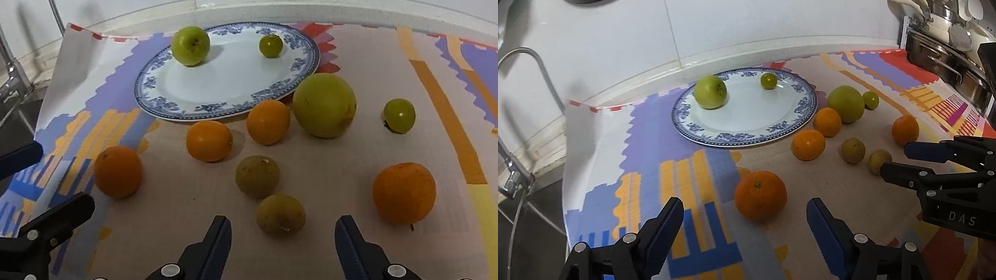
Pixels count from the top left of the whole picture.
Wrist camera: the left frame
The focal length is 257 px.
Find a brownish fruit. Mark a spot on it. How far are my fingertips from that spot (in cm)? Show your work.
Where the fingertips would meet: at (285, 222), depth ≈ 12.9 cm
Brownish fruit: at (280, 214), depth ≈ 13.9 cm
Forward = object depth - fingertip depth = 13.9 - 12.9 = 1.0 cm
Right of the fingertips ≈ -0.2 cm
Down from the fingertips ≈ -0.2 cm
Total distance = √(forward² + right² + down²) = √(1.0² + (-0.2)² + (-0.2)²) = 1.0 cm
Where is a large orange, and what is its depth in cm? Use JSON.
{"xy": [118, 170], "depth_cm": 15.6}
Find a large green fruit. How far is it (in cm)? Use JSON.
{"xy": [324, 105], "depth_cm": 17.6}
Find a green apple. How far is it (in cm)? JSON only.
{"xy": [190, 46], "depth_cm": 26.9}
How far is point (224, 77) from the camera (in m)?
0.269
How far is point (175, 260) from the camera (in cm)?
14.1
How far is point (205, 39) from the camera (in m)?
0.277
